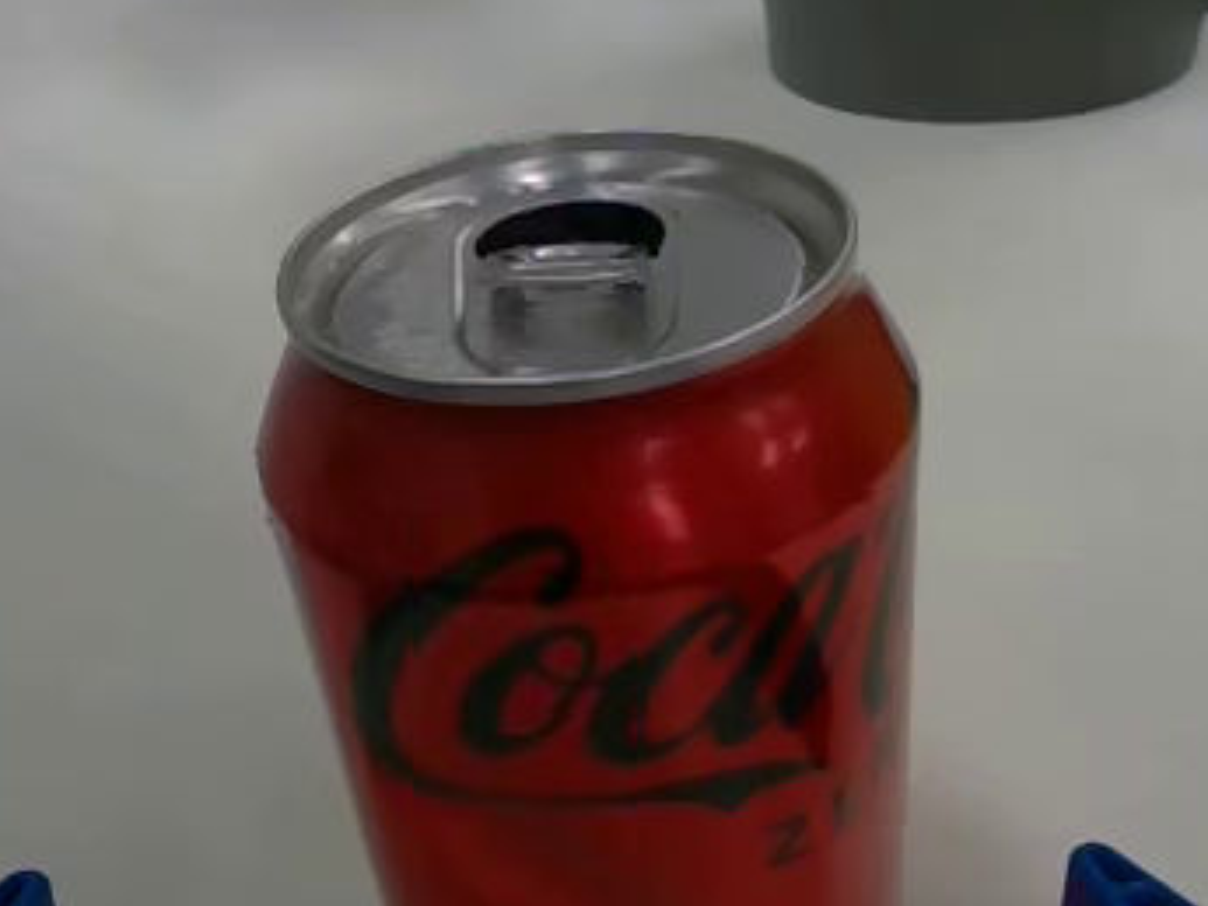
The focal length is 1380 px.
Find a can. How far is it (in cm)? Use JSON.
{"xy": [600, 547], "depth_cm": 11.1}
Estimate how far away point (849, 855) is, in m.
0.14
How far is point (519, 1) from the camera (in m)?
0.67
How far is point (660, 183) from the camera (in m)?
0.14
